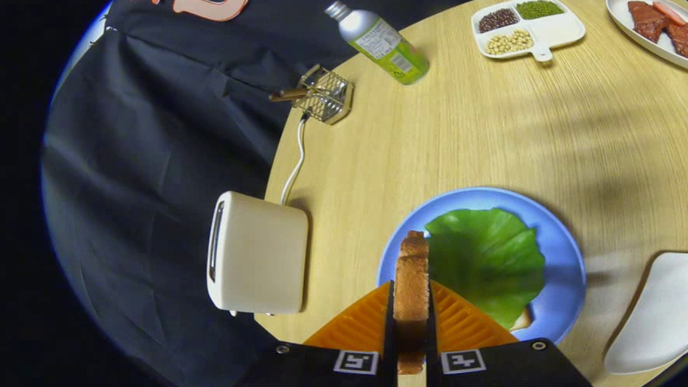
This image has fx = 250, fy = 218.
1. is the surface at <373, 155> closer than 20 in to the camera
Yes
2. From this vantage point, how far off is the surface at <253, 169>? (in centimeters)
~104.7 cm
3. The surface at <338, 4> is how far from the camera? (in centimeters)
~25.2 cm
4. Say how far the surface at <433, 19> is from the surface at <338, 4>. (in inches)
~11.1 in
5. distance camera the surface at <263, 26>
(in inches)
~24.5 in
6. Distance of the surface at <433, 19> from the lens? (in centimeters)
~39.9 cm
